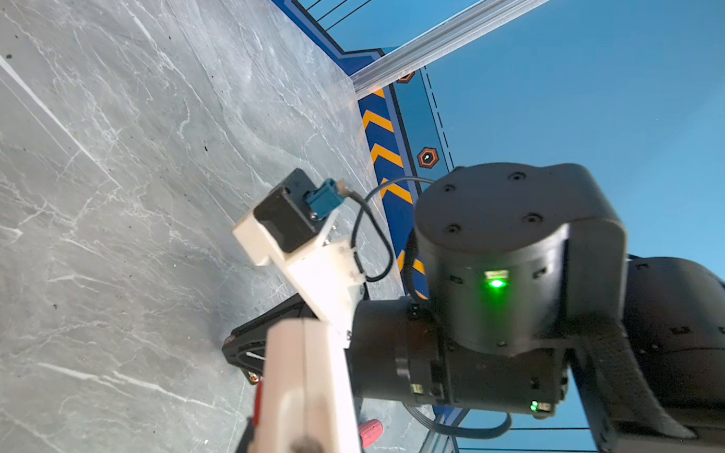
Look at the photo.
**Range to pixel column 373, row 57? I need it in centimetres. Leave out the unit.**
83.0

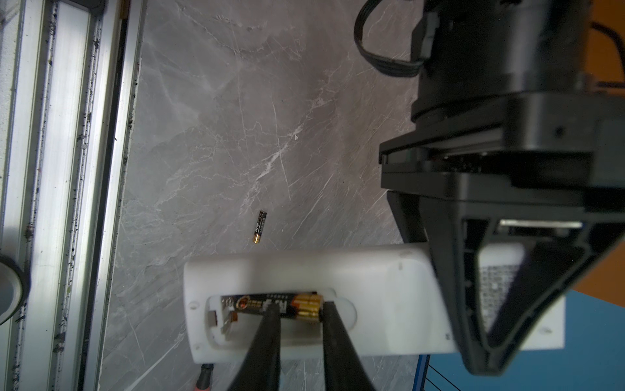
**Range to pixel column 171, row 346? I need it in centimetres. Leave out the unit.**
28.4

